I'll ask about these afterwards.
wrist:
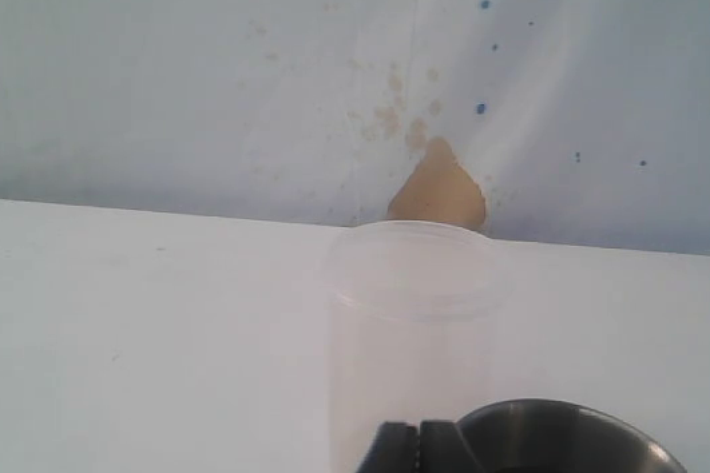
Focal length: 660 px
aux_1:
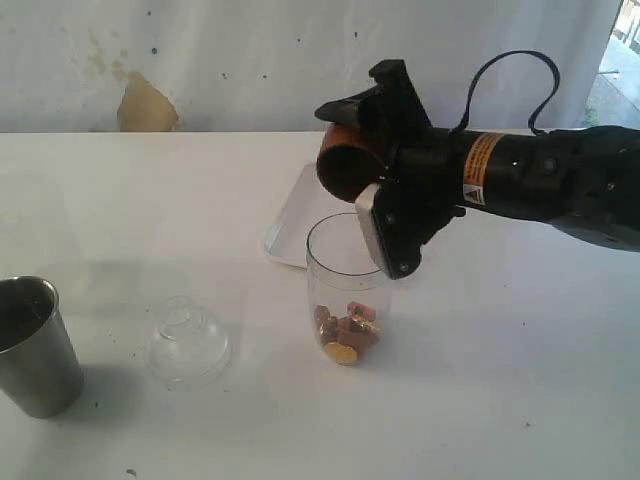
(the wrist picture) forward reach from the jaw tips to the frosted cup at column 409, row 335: 171mm.
